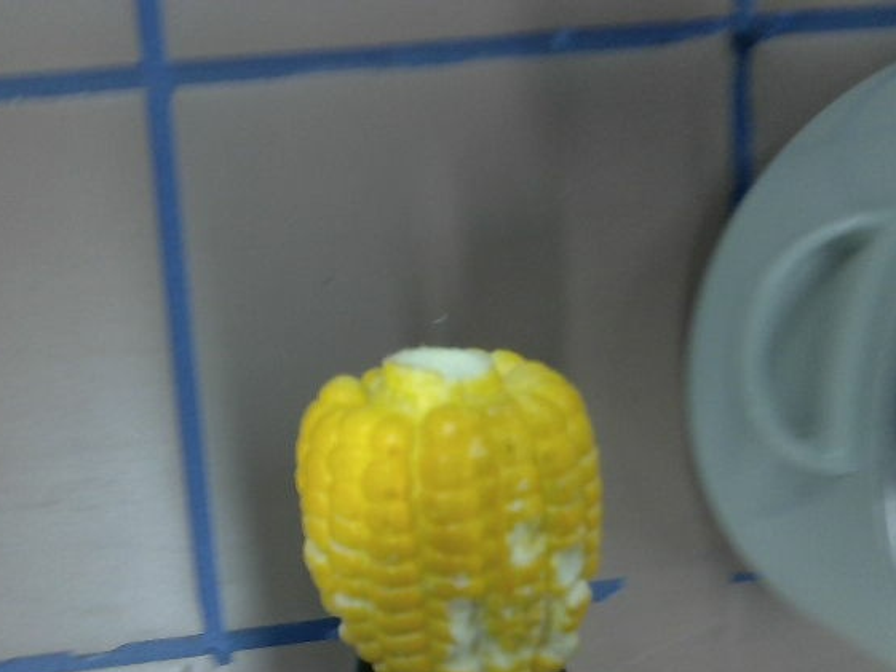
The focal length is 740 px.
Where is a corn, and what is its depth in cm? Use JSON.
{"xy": [448, 478], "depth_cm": 10.8}
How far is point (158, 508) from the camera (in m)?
0.32
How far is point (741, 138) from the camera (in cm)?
32.1
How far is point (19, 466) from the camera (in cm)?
31.4
